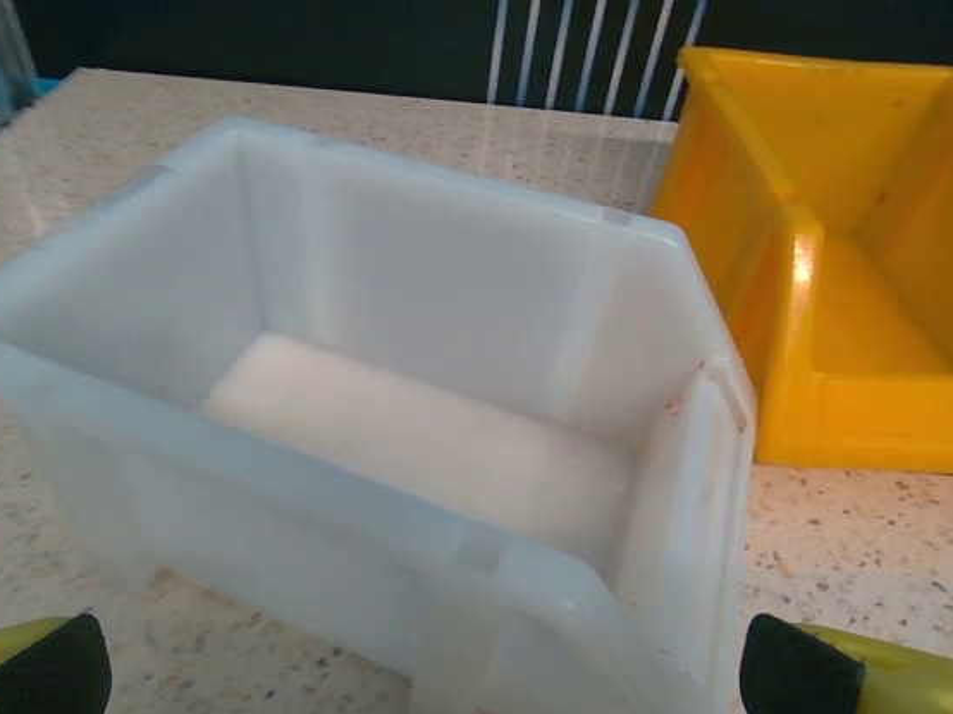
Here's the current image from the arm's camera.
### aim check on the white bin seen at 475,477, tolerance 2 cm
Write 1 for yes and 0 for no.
0

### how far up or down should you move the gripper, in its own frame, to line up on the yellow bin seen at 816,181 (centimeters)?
It's 2.9 cm up in the gripper's frame.

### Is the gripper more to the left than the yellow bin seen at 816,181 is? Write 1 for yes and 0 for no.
1

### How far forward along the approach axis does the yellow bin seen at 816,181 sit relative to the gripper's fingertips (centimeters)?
The yellow bin seen at 816,181: 25.5 cm.

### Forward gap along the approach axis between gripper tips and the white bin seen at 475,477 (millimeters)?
Around 115 mm forward.

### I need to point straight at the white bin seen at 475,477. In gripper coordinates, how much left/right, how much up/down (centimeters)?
Shift 1.6 cm right and 4.4 cm down.

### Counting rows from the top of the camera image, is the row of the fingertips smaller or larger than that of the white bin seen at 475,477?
The row number is larger for the fingertips.

